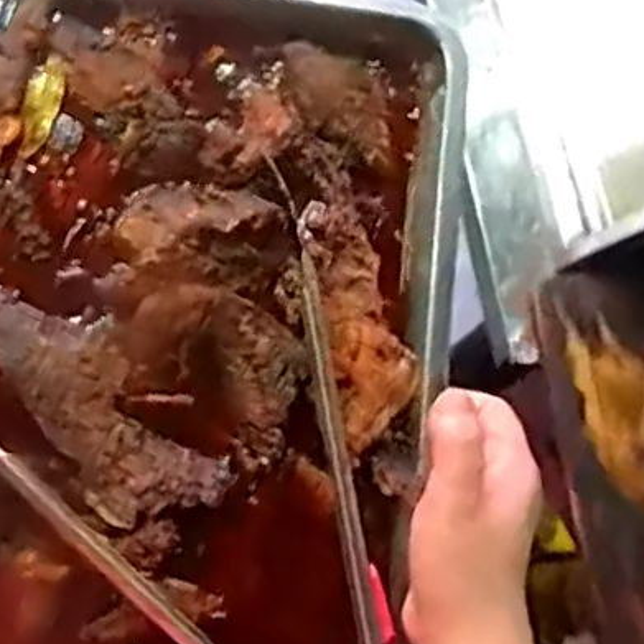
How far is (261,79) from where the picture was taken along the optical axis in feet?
1.700

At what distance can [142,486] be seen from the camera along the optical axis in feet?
1.567

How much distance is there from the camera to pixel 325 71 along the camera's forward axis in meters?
0.514

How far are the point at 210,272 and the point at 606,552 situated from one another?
0.334 meters

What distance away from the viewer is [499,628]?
0.435m

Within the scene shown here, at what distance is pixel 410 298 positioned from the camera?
20.37 inches

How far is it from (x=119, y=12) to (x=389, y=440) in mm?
272

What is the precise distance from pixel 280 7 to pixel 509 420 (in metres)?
0.257

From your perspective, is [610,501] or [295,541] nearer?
[295,541]

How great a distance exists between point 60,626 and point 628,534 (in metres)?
0.366

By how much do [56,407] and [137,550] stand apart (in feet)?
0.261

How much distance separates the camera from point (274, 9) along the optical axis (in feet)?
1.723

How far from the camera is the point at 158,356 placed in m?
0.485

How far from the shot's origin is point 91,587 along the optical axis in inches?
18.43

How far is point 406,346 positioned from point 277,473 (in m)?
0.093

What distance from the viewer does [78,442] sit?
0.467 m

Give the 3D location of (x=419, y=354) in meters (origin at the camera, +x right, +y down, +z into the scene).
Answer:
(0.049, 0.015, 0.508)

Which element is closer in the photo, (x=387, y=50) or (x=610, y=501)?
(x=387, y=50)

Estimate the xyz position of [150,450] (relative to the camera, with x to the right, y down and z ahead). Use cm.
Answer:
(-8.8, 6.3, 48.4)

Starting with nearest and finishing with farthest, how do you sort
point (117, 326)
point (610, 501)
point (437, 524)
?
point (437, 524) < point (117, 326) < point (610, 501)

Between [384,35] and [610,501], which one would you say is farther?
[610,501]

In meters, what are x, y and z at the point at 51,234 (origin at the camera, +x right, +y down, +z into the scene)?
(-0.144, -0.046, 0.490)

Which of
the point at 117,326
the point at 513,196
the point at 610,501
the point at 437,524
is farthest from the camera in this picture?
the point at 513,196
